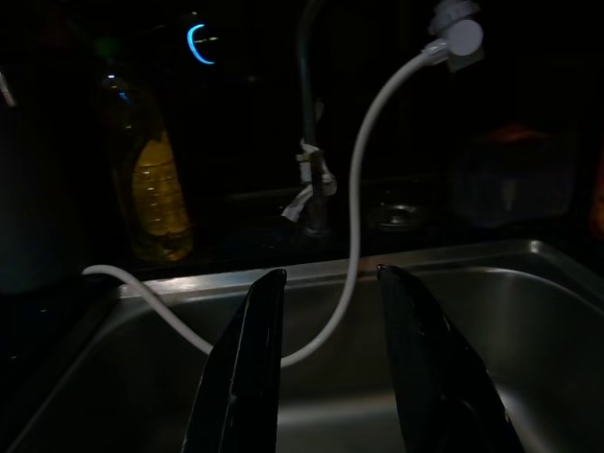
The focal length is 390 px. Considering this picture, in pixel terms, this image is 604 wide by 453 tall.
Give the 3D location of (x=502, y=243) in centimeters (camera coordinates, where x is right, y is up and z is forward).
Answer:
(22.3, -1.9, 43.6)

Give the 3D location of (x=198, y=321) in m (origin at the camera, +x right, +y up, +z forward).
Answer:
(-0.117, -0.106, 0.437)

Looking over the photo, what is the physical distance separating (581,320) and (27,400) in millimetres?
476

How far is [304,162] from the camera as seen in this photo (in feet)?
1.45

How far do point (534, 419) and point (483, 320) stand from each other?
0.355ft

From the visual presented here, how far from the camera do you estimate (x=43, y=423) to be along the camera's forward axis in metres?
0.31

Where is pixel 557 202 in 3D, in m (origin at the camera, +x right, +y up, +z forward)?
(0.288, 0.028, 0.443)

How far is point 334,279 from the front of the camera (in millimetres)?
434

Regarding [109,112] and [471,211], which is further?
[471,211]

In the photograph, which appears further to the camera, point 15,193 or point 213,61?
point 213,61

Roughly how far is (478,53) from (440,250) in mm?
205

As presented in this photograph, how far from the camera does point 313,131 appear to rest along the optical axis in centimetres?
43.8

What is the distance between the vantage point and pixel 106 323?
1.345ft

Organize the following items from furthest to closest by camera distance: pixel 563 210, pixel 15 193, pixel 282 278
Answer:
pixel 563 210 > pixel 15 193 > pixel 282 278

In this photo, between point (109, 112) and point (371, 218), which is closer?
point (109, 112)

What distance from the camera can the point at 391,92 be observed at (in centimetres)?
34.6

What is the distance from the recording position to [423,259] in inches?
17.01

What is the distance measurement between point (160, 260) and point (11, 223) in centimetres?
15.4

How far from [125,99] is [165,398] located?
0.33 metres

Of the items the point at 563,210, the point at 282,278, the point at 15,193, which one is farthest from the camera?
the point at 563,210

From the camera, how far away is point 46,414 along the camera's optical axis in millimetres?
317

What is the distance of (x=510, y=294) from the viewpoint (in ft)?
1.36

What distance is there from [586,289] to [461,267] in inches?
4.31
